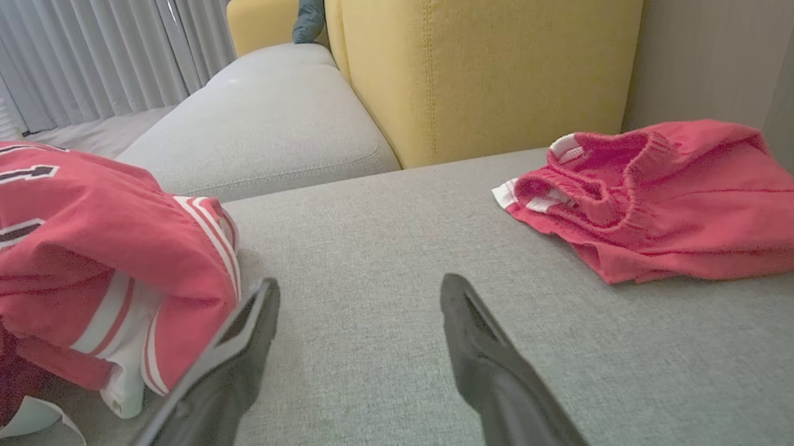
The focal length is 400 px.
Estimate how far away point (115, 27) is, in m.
3.217
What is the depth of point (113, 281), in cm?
18.5
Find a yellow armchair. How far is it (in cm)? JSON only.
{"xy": [484, 37], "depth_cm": 48.9}
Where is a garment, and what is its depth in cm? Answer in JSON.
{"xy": [43, 257], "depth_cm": 15.6}
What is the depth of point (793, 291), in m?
0.209
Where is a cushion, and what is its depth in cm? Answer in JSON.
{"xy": [310, 4], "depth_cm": 214.9}
